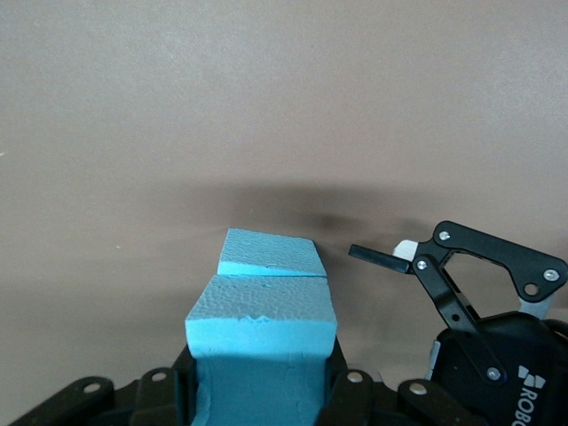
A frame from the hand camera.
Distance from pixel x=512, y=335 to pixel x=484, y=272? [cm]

I get 12.3cm.

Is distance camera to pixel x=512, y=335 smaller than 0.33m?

yes

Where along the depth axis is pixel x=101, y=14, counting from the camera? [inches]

That's 7.7in.

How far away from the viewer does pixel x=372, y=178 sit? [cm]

Pixel x=372, y=178 sits about 23.7cm away.

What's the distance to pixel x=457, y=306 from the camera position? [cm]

It's roughly 16.6cm from the lens.

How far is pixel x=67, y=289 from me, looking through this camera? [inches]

Its depth is about 9.4in.

